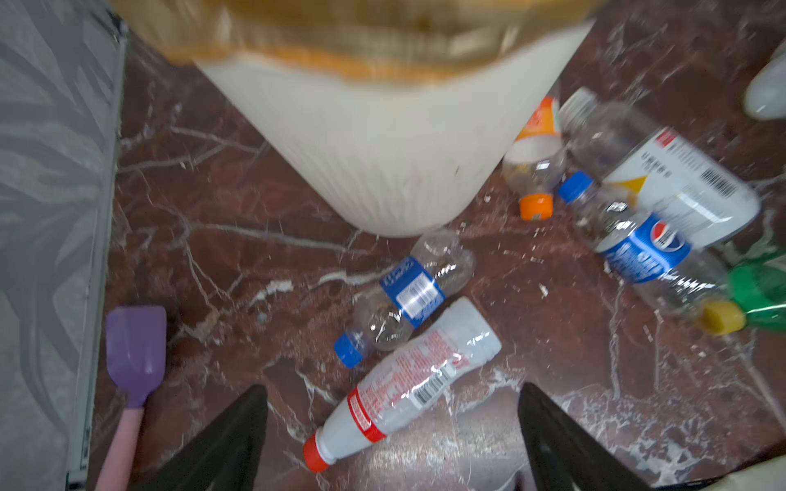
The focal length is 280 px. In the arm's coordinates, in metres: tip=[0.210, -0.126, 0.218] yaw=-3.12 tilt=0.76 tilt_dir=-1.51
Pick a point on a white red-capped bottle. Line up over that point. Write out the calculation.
White red-capped bottle: pixel (408, 377)
Spot straight below the gripper: (399, 356)
Error right in the image: about 0.008 m
Error up in the image: about -0.016 m
Image right, in the arm's axes = (cos(yaw), sin(yaw)) = (cos(-3.12), sin(-3.12)) = (-1.000, -0.022)
Image up, in the arm's axes = (-sin(yaw), cos(yaw)) = (0.022, -1.000)
Move = error right * image right + error up * image up = 0.008 * (-1.000, -0.022) + (-0.016) * (0.022, -1.000) = (-0.008, 0.016) m
New position = tip + move = (0.210, -0.126) + (-0.008, 0.016) = (0.202, -0.110) m
Distance to move = sqrt((-0.008)^2 + 0.016^2) = 0.018 m
Already lined up (within 0.02 m)? 0.018 < 0.02, so yes
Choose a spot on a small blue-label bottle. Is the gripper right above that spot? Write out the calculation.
Small blue-label bottle: pixel (408, 293)
Spot straight below the gripper: (399, 356)
Error right in the image: about 0.009 m
Error up in the image: about 0.052 m
Image right, in the arm's axes = (cos(yaw), sin(yaw)) = (cos(-3.12), sin(-3.12)) = (-1.000, -0.022)
Image up, in the arm's axes = (-sin(yaw), cos(yaw)) = (0.022, -1.000)
Move = error right * image right + error up * image up = 0.009 * (-1.000, -0.022) + 0.052 * (0.022, -1.000) = (-0.008, -0.052) m
New position = tip + move = (0.210, -0.126) + (-0.008, -0.052) = (0.202, -0.178) m
Distance to move = sqrt((-0.008)^2 + (-0.052)^2) = 0.053 m
Lined up (within 0.02 m)? 0.053 >= 0.02, so no
